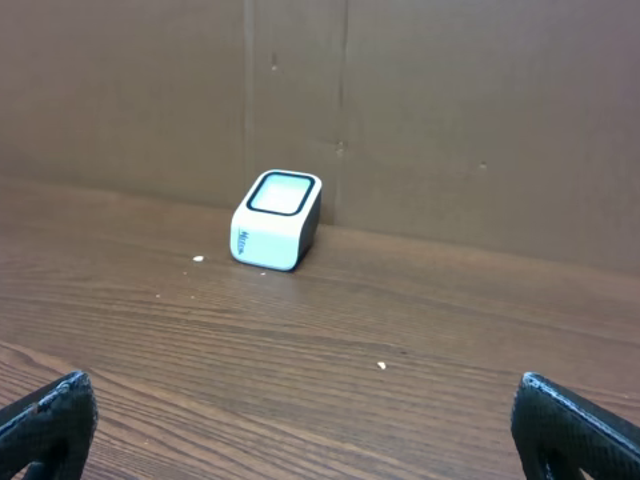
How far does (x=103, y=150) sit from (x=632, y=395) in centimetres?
80.3

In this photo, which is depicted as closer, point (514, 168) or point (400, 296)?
point (400, 296)

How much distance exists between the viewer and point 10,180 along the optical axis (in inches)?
31.36

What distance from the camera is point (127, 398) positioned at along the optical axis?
33.2 centimetres

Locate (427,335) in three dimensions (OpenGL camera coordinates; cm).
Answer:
(10.4, -9.3, -42.6)

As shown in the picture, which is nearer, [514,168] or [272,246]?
[272,246]

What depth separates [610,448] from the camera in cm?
6.8

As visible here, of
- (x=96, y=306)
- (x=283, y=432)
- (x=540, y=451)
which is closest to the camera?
(x=540, y=451)

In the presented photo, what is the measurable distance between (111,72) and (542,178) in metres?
0.663

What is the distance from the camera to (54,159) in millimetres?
793

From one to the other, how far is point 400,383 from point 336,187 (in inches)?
13.58

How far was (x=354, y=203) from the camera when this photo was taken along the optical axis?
0.645 metres

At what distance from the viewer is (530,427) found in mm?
90

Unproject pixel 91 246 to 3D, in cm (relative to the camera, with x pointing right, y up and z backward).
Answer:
(-30.7, -0.8, -56.4)

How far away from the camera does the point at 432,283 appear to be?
1.701ft

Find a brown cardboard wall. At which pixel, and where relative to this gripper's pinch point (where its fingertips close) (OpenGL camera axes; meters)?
[480,120], offset (0.206, 0.185, -0.456)

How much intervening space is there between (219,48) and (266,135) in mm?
139

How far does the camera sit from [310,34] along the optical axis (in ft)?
1.874
